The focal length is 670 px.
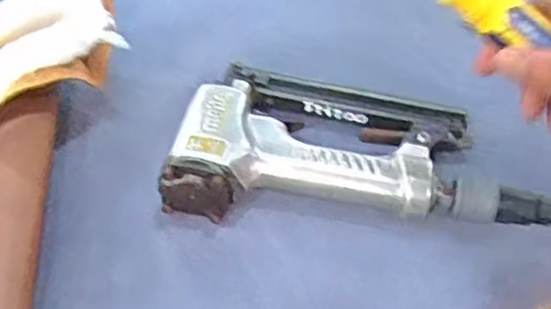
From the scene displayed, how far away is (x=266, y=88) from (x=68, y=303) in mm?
207

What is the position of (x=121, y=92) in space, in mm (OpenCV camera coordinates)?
(-117, -48, 512)

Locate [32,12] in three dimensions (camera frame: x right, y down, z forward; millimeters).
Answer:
(-159, -93, 442)

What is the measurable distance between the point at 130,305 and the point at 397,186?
7.17 inches

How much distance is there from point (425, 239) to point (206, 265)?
14.2 centimetres

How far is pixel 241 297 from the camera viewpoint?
40.6cm

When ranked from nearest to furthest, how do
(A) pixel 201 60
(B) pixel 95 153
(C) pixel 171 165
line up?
(C) pixel 171 165 < (B) pixel 95 153 < (A) pixel 201 60

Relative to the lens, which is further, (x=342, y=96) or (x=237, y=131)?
(x=342, y=96)

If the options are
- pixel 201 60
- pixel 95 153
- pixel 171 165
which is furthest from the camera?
pixel 201 60

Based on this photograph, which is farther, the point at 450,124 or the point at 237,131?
the point at 450,124

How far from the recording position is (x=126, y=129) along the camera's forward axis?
1.620 feet

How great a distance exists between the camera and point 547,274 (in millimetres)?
440

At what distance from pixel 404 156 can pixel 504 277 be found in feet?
0.334

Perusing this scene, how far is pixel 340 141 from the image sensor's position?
1.607 feet

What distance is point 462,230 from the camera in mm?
439

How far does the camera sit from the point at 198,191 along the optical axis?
41.8cm

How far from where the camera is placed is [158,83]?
52.9cm

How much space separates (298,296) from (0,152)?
0.673ft

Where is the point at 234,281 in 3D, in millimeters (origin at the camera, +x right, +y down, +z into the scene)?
(-25, 78, 410)

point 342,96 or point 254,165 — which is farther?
point 342,96

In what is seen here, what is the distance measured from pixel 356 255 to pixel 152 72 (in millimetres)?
224

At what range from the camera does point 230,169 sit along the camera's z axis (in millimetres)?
417

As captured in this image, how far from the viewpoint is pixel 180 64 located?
54.6 cm
